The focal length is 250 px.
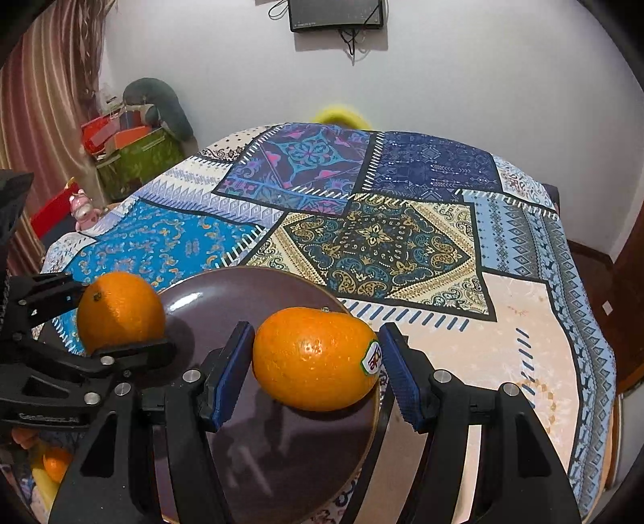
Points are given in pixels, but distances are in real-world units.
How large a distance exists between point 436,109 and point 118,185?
171.3 centimetres

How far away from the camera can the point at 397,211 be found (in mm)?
285

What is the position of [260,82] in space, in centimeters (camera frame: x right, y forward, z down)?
(-26.5, 95.9, -91.0)

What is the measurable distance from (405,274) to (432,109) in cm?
103.9

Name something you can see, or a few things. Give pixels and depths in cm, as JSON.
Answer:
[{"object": "patchwork cloth", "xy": [382, 233], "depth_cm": 26.0}, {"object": "cushion", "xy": [161, 100], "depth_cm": 97.6}]

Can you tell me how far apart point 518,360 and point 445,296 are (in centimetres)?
8.5

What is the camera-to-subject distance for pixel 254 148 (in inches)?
15.07

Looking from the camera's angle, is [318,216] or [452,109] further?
[452,109]

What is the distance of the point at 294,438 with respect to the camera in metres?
0.114

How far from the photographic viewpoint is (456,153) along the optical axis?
0.330 metres

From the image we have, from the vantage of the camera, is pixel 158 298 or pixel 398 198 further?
pixel 398 198

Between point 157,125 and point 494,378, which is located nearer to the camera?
point 494,378

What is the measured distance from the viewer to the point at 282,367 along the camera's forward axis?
0.096 metres

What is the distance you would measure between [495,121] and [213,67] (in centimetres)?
142.3

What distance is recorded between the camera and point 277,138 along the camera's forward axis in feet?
1.334

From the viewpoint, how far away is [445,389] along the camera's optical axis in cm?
6.3

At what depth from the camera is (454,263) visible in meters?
0.225

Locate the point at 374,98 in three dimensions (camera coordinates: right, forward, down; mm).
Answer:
(265, 904, -747)
